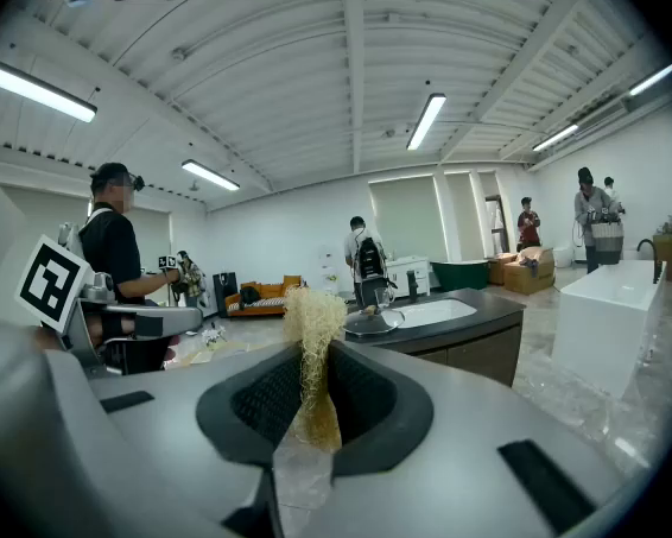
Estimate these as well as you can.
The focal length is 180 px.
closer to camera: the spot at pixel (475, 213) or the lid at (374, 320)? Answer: the lid at (374, 320)
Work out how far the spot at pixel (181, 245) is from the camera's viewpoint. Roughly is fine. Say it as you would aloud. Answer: three hundred twelve centimetres
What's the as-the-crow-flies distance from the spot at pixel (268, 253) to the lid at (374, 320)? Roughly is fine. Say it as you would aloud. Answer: three hundred forty-four centimetres
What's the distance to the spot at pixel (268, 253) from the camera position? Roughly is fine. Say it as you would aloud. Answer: three hundred seventy-eight centimetres
